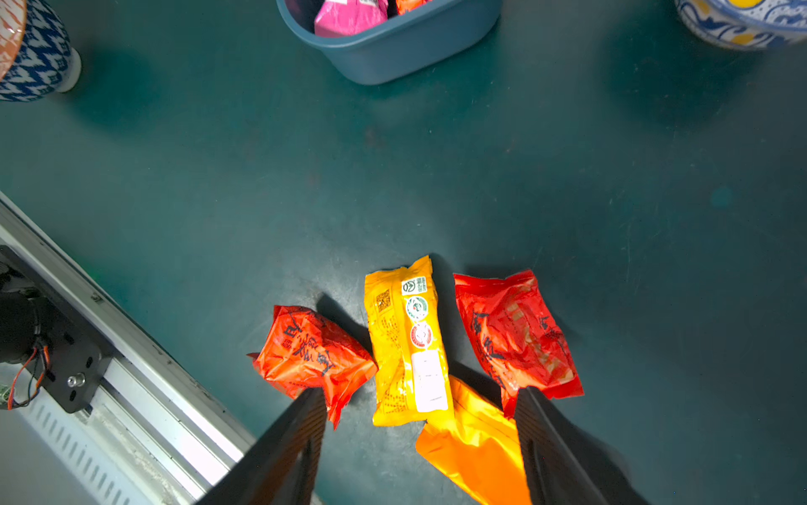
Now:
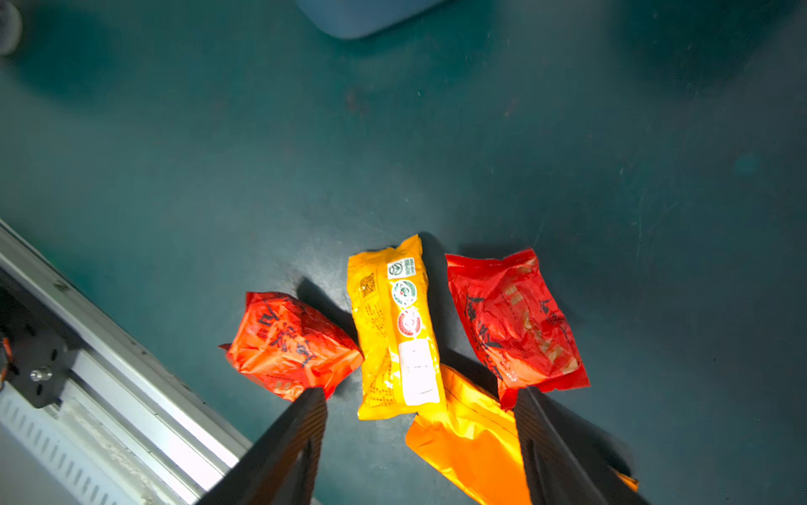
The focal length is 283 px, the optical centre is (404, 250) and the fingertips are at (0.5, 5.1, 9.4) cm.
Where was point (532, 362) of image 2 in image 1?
[532, 372]
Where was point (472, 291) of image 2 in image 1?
[478, 307]
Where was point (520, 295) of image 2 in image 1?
[521, 311]
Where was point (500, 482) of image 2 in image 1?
[503, 487]
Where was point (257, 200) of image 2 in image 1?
[282, 223]
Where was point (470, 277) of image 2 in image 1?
[476, 295]
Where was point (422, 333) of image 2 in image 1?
[432, 345]
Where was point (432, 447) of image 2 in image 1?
[441, 454]
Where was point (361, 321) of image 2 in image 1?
[377, 334]
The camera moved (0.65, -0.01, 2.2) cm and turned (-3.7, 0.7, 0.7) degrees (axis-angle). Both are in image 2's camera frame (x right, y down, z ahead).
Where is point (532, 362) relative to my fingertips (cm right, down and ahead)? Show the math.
Same point in image 1: (532, 372)
Lens distortion: small, but non-square pixels can throw off triangulation
Depth ≈ 15.7 cm
Right of the camera ≈ 7.1 cm
Down from the camera ≈ 5.8 cm
From the fingertips = (right, down, depth) - fingertips = (7.1, 5.8, 15.7) - (0.5, 5.1, 9.4) = (6.6, 0.7, 6.3) cm
Between the fingers? no
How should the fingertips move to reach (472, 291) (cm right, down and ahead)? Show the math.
Same point in image 1: (478, 307)
Lens distortion: small
Without the rotation = (478, 307) rotated by (3.7, -0.7, -0.7) degrees = (474, 287)
Shift in y = 287 - 291 = -4 px, too small to triangulate
Depth ≈ 16.7 cm
Right of the camera = (x - centre x) * depth / focal length = (472 - 404) * 16.7 / 283 = 4.0 cm
Down from the camera = (y - centre y) * depth / focal length = (291 - 250) * 16.7 / 283 = 2.4 cm
From the fingertips = (right, down, depth) - fingertips = (4.0, 2.4, 16.7) - (0.5, 5.1, 9.4) = (3.5, -2.7, 7.3) cm
Between the fingers? no
